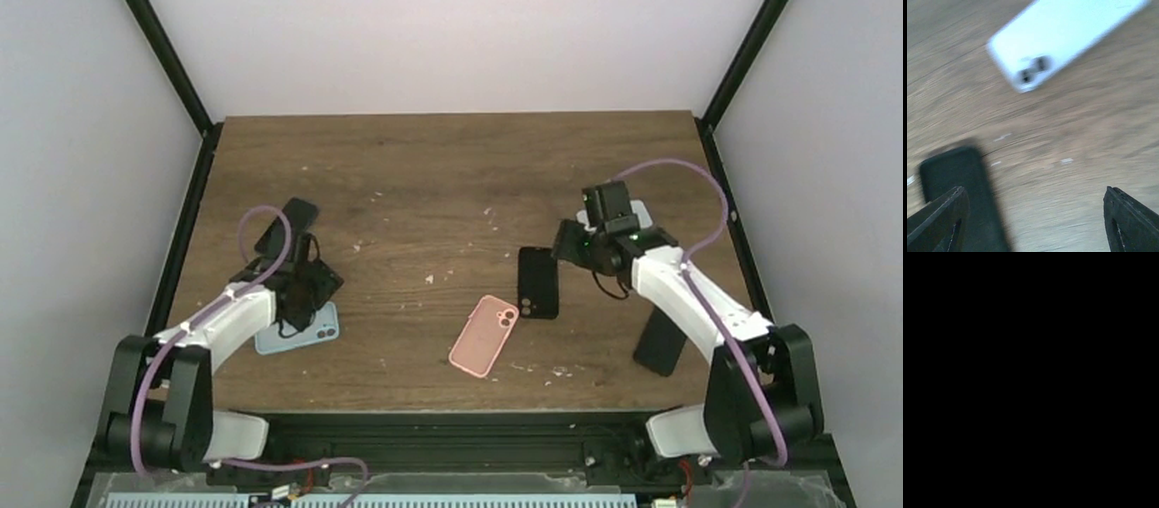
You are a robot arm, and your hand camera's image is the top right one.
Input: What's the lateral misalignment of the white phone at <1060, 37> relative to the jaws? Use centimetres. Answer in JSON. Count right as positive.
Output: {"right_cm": 2.2}
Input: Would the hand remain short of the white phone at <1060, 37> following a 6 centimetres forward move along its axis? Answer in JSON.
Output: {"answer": true}
